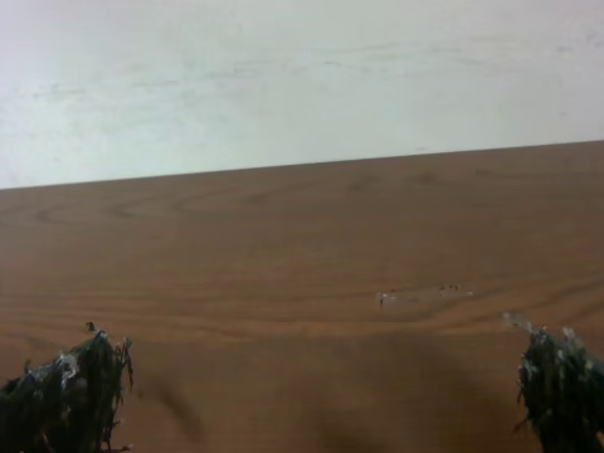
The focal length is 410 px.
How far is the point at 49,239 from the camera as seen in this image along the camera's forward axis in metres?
0.518

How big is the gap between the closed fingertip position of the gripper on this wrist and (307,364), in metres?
0.221

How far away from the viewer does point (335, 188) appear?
0.543 meters

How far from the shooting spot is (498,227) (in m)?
0.424

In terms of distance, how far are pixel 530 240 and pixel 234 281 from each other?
0.294 meters

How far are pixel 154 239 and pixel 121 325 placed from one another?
0.464ft

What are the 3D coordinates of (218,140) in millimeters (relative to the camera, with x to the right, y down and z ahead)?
(-125, -129, 614)

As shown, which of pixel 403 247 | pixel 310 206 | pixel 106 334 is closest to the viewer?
pixel 106 334

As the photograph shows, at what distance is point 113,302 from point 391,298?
0.861ft

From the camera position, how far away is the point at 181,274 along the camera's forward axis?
1.379 feet

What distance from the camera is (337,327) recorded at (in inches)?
13.08

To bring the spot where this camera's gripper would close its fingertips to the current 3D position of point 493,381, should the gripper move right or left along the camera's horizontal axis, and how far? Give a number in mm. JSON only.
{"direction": "right", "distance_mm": 128}

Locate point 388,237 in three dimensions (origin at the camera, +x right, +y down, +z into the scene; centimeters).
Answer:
(9.2, 1.1, 43.3)

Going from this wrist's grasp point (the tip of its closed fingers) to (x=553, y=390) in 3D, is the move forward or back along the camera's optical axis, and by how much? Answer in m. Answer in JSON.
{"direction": "back", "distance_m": 0.018}

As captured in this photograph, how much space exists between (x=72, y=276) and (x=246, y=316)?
0.217 m

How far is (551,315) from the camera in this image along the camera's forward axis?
0.314 meters

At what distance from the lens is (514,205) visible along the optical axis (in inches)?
17.86

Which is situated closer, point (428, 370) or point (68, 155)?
point (428, 370)

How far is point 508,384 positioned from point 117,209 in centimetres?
51.1

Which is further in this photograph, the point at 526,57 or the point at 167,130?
the point at 167,130

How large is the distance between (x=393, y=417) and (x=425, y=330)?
0.264 ft

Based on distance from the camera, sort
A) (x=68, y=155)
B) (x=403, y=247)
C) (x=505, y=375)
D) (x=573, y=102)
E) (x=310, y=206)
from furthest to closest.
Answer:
(x=68, y=155) → (x=573, y=102) → (x=310, y=206) → (x=403, y=247) → (x=505, y=375)

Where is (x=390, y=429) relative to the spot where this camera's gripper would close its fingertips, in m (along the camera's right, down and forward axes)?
(0.054, 0.093, 0.158)

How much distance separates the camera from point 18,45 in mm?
567

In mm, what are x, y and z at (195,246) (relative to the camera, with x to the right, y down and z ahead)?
(-120, 22, 465)

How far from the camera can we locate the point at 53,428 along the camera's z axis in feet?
0.252

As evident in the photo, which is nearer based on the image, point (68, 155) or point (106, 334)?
point (106, 334)
